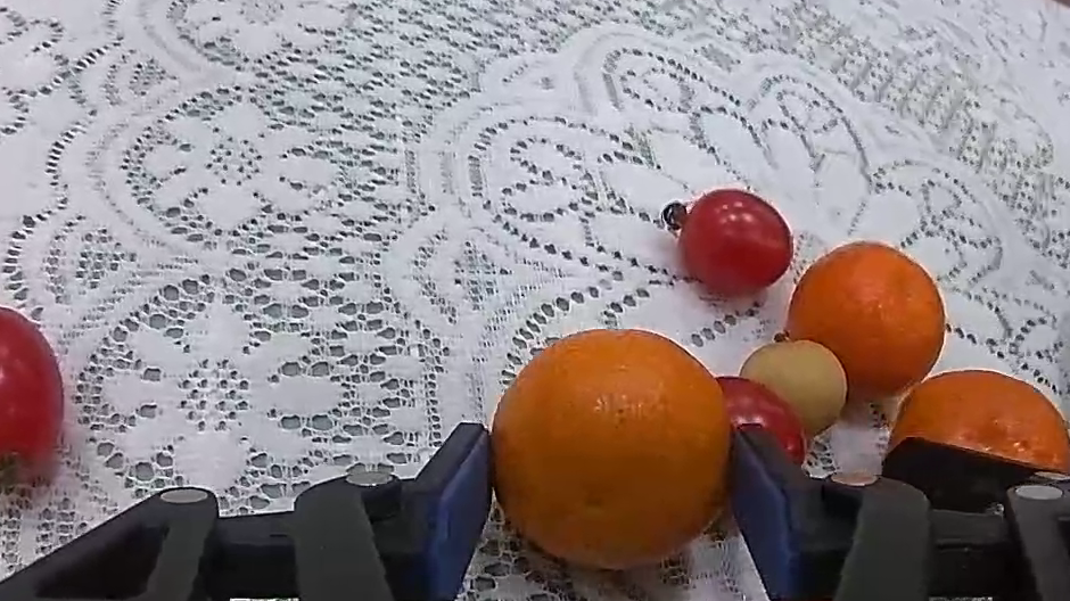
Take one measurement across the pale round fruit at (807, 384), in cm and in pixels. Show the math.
True size ≈ 2.5 cm
Endpoints: (766, 345), (839, 413)
Size in the image = √((839 - 766)² + (413 - 345)²) = 100 px
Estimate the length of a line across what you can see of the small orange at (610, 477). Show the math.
True size ≈ 4.3 cm
Endpoints: (610, 330), (610, 568)
Size in the image = 568 - 330 = 238 px
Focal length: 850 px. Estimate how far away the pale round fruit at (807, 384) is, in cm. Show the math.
Depth = focal length · true size / size in the image = 850 · 2.5 / 100 = 21.2 cm
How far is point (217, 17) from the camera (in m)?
0.25
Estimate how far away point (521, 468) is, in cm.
14.4
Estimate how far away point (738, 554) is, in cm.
18.8
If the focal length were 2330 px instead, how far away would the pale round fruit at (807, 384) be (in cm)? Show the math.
Depth = focal length · true size / size in the image = 2330 · 2.5 / 100 = 58.2 cm
